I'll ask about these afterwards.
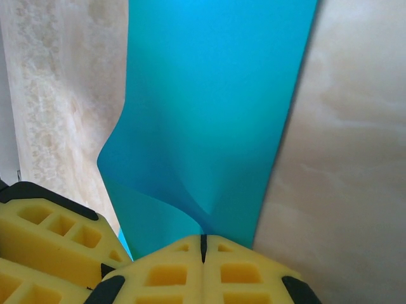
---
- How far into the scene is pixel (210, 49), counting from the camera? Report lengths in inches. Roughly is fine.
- 3 inches
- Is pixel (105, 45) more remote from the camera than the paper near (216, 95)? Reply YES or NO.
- YES
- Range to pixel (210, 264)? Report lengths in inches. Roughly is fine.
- 3 inches
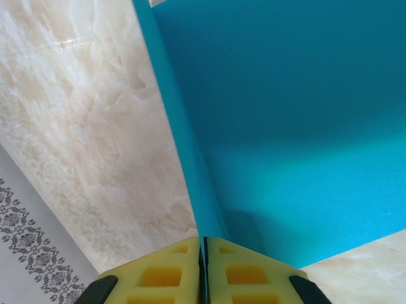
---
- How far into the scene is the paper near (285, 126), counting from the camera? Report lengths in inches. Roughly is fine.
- 4 inches
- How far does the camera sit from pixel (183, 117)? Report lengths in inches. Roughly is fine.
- 5 inches
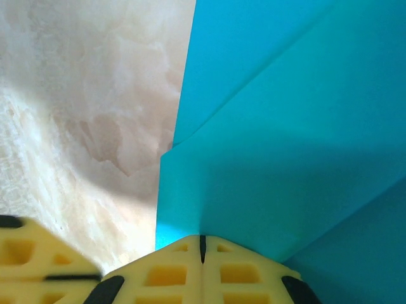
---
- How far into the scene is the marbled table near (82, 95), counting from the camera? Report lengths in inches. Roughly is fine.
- 5 inches
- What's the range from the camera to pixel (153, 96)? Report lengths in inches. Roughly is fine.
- 4 inches
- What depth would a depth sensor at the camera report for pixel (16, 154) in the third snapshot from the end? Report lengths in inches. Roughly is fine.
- 22 inches
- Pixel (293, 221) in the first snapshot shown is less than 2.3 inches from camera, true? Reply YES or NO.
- NO
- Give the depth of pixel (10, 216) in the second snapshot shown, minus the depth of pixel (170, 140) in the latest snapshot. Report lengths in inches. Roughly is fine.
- 19 inches
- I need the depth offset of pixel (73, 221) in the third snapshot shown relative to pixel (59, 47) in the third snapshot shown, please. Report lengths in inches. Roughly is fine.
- 2 inches
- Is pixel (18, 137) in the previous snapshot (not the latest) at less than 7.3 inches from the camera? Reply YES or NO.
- NO
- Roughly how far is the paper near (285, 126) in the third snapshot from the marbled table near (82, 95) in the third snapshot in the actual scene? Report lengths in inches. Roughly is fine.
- 4 inches
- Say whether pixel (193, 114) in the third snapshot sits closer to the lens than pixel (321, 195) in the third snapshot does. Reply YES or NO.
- NO
